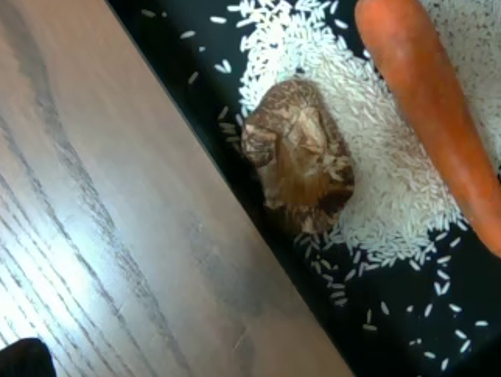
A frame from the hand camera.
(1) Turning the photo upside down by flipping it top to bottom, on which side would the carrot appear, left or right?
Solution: right
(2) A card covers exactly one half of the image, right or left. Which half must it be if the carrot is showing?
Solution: left
